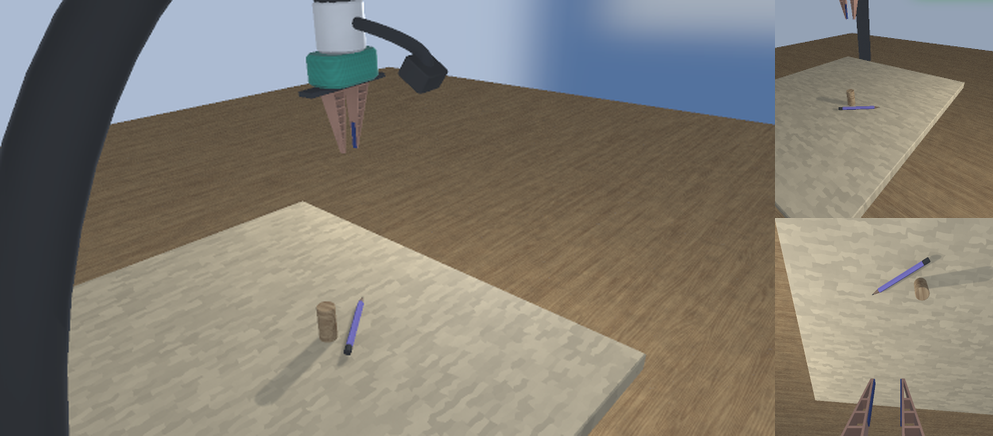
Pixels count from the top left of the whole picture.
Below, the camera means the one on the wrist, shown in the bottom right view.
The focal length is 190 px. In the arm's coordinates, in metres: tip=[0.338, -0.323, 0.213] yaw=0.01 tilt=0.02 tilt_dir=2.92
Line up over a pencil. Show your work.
Pencil: at (903, 275)
Where the gripper would land: (898, 273)
Offset right in the picture ≈ 0.010 m
Offset up in the picture ≈ -0.002 m
Picture right, in the arm's axes = (cos(yaw), sin(yaw)) = (cos(0.01), sin(0.01)) = (1.000, 0.010)
Picture up, in the arm's axes = (-sin(yaw), cos(yaw)) = (-0.010, 1.000)
Move = offset right × picture right + offset up × picture up = 0.010 × (1.000, 0.010) + (-0.002) × (-0.010, 1.000) = (0.010, -0.002) m
New position = tip + move = (0.338, -0.323) + (0.010, -0.002) = (0.348, -0.325) m
Length of the move = √(0.010² + (-0.002)²) = 0.010 m
Already lined up (within 0.02 m)? 0.010 < 0.02, so yes
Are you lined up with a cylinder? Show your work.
Cylinder: at (921, 289)
Where the gripper would land: (898, 273)
Offset right in the picture ≈ 0.044 m
Offset up in the picture ≈ -0.012 m
Picture right, in the arm's axes = (cos(yaw), sin(yaw)) = (cos(0.01), sin(0.01)) = (1.000, 0.010)
Picture up, in the arm's axes = (-sin(yaw), cos(yaw)) = (-0.010, 1.000)
Move = offset right × picture right + offset up × picture up = 0.044 × (1.000, 0.010) + (-0.012) × (-0.010, 1.000) = (0.044, -0.012) m
New position = tip + move = (0.338, -0.323) + (0.044, -0.012) = (0.382, -0.335) m
Length of the move = √(0.044² + (-0.012)²) = 0.046 m
Lined up (within 0.02 m)? 0.046 ≥ 0.02, so no
